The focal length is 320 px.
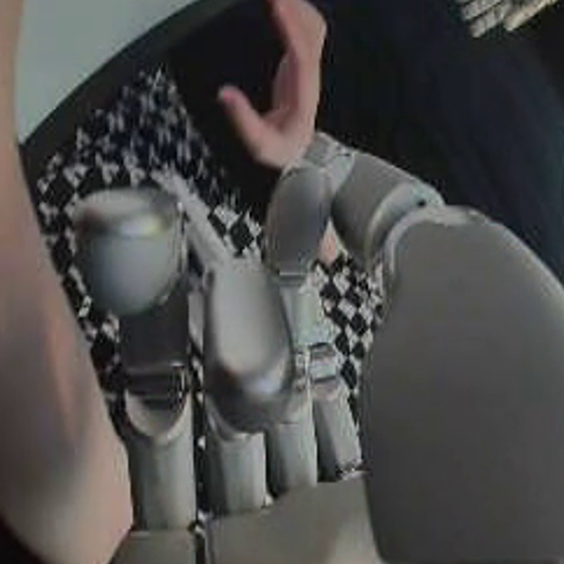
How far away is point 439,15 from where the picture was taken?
3.456 feet

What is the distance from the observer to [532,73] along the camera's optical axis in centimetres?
141.1

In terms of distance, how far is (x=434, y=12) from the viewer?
1.04 m

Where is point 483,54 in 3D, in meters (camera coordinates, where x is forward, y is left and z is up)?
(1.162, -0.924, 0.921)

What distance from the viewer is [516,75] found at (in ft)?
4.25

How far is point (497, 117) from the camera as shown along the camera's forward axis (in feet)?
3.73

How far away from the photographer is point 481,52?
45.49 inches

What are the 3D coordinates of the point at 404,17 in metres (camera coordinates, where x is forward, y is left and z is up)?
(0.961, -0.410, 0.809)

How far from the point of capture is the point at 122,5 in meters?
0.20

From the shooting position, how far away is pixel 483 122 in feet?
3.55

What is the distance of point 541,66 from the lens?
1525 millimetres
